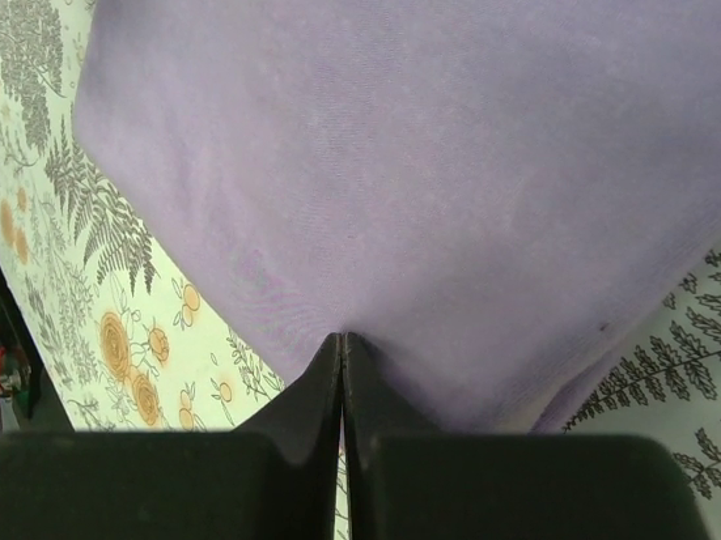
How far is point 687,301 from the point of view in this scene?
95 millimetres

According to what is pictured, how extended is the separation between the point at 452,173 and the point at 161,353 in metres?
0.18

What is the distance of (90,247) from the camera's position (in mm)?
292

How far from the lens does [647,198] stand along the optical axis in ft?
0.31

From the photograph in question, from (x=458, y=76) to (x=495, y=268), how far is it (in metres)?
0.04

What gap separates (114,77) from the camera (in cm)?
21.5

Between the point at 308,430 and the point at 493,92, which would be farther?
the point at 493,92

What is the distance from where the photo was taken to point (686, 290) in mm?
95

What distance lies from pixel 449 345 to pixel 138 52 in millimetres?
170

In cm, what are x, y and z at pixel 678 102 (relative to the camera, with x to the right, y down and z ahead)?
(5.4, -2.9, 8.9)

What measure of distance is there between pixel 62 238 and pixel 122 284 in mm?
90

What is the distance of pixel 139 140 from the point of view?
0.21 metres

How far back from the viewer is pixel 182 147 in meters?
0.19

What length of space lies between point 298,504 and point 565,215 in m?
0.08

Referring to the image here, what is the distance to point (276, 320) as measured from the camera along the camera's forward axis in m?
0.17

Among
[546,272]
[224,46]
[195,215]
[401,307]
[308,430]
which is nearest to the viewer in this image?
[308,430]

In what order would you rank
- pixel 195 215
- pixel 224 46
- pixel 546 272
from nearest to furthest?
pixel 546 272 < pixel 224 46 < pixel 195 215

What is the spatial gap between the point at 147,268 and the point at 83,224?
0.271 ft

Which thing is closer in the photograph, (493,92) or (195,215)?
(493,92)

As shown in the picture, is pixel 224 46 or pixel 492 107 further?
pixel 224 46

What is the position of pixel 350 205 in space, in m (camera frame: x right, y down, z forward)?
(-0.003, -0.018, 0.143)

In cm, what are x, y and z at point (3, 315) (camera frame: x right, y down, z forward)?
(-31.5, 4.0, 44.0)

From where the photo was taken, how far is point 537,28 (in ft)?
0.33
